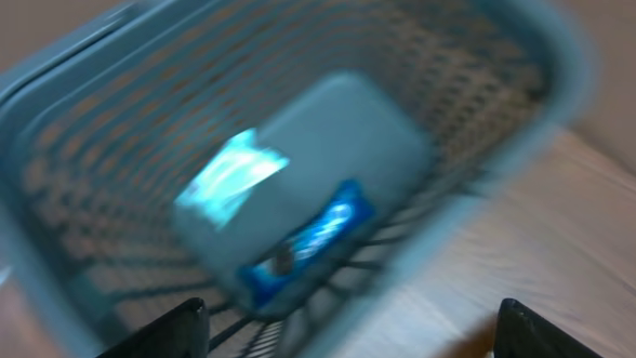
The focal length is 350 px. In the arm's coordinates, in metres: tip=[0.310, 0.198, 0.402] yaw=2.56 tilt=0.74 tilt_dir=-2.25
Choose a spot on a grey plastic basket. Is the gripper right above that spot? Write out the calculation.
Grey plastic basket: pixel (126, 104)
Spot straight below the gripper: (320, 298)
Offset right in the image ≈ -0.182 m
Offset up in the image ≈ 0.168 m
Image right, in the arm's axes = (cos(yaw), sin(yaw)) = (cos(2.56), sin(2.56)) = (-0.836, 0.549)
Image up, in the arm's axes = (-sin(yaw), cos(yaw)) = (-0.549, -0.836)
Move = offset right * image right + offset up * image up = -0.182 * (-0.836, 0.549) + 0.168 * (-0.549, -0.836) = (0.060, -0.240) m
Target = tip + move = (0.310, 0.198) + (0.060, -0.240) = (0.370, -0.042) m
Length of the move = sqrt(0.060^2 + (-0.240)^2) = 0.247 m
Lined up (within 0.02 m)? 0.247 >= 0.02, so no
